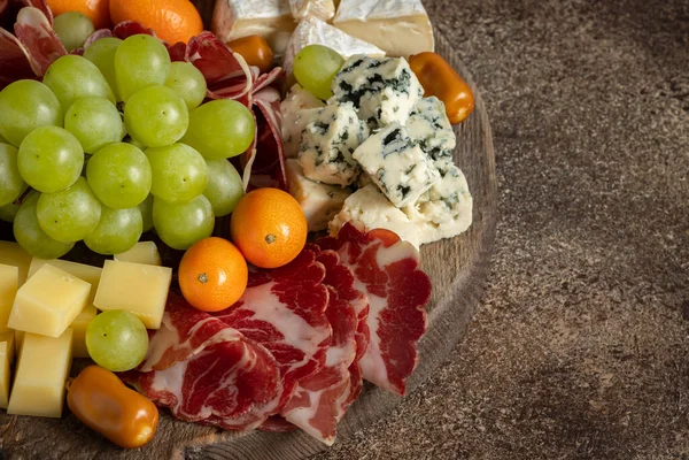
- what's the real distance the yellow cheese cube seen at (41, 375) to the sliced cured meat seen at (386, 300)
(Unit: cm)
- about 12.3 cm
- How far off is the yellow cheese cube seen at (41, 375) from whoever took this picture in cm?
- about 43.9 cm
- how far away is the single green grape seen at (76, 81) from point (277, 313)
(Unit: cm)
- about 10.6 cm
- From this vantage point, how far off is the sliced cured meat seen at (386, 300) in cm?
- about 47.6 cm
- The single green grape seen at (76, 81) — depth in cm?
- about 45.5 cm
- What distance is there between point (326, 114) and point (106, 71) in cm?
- about 8.1 cm
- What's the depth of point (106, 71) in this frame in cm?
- about 47.8 cm
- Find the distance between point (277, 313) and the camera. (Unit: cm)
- about 46.5 cm
